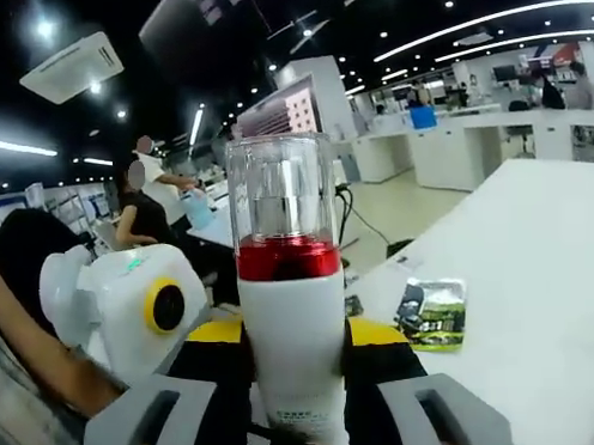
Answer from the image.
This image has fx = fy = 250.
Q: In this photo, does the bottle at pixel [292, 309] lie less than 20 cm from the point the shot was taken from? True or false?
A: true
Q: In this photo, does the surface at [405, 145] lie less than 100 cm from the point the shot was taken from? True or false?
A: false
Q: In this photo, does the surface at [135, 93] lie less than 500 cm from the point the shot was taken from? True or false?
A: true
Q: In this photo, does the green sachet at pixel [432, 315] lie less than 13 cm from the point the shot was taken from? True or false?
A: false
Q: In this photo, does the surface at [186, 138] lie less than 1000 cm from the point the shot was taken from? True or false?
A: true
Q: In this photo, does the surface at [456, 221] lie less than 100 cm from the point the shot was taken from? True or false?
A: true
